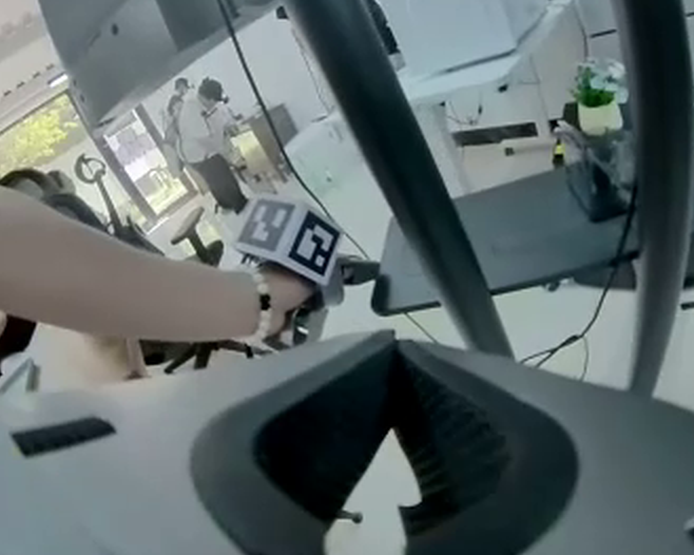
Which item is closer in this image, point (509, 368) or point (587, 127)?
point (509, 368)

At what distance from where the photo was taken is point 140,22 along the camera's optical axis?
0.266m

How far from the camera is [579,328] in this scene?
32.91 inches

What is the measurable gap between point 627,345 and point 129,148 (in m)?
6.073

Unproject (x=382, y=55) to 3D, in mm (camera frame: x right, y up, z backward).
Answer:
(21, 141, -171)

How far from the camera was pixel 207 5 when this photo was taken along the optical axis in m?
0.250

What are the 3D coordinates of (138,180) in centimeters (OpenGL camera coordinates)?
(-346.0, 135.3, -469.5)

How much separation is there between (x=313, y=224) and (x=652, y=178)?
1.003 feet

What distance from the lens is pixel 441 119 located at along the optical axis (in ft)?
2.521

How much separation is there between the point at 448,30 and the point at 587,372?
952 millimetres

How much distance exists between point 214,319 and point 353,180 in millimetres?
2414

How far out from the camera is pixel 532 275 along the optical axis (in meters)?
0.331

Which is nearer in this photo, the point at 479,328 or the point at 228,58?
the point at 479,328

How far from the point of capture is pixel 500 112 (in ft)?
5.065

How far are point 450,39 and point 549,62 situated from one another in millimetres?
1003

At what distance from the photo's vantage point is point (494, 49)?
0.519m

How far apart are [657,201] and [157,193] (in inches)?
233.15

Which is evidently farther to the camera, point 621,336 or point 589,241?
point 621,336

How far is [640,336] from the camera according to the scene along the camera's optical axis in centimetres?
32.4

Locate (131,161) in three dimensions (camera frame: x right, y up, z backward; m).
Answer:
(-3.553, 1.623, -4.544)

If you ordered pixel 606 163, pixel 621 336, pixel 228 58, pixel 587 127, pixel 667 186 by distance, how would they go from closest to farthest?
pixel 667 186 → pixel 606 163 → pixel 587 127 → pixel 621 336 → pixel 228 58

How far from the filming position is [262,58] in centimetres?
291.1

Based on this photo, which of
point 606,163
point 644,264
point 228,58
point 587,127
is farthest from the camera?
point 228,58
